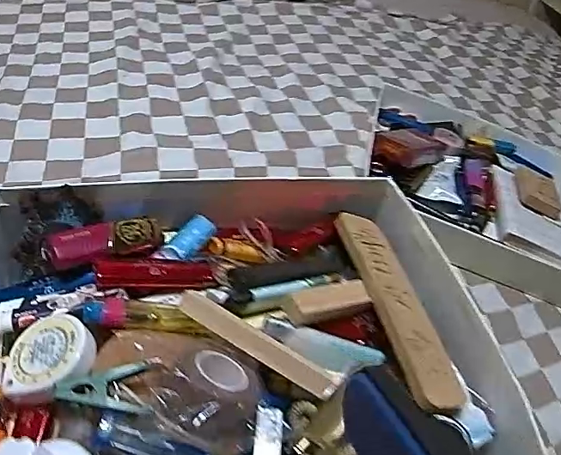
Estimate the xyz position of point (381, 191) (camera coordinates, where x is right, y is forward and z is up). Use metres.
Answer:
(0.083, 0.425, 0.028)

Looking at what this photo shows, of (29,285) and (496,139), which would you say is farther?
(496,139)

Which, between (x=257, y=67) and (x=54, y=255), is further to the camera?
(x=257, y=67)

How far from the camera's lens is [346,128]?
0.668 m

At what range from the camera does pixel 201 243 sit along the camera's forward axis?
1.167ft

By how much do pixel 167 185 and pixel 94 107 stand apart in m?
0.290

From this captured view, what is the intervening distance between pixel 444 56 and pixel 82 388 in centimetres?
96.5

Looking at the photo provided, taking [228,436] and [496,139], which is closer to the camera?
[228,436]

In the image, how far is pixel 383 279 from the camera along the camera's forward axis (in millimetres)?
353

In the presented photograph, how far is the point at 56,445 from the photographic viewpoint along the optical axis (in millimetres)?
212

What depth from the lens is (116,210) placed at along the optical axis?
0.345 meters

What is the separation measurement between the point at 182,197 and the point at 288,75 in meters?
0.441

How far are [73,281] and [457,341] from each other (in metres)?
0.255

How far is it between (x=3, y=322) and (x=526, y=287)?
1.664 ft

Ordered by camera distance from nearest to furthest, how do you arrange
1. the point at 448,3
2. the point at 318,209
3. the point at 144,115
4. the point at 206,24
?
the point at 318,209, the point at 144,115, the point at 206,24, the point at 448,3

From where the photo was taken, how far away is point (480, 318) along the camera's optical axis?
326mm

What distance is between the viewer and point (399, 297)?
34.5cm

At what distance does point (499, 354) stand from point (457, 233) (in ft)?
0.751

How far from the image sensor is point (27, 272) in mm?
308

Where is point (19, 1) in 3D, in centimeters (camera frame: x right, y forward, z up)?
(-44.6, 80.3, 41.4)

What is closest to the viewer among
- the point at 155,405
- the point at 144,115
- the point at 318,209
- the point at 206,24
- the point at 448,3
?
the point at 155,405

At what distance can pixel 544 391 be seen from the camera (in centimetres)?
44.5

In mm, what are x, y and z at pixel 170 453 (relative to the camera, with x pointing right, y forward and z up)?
(-46, 227, -106)
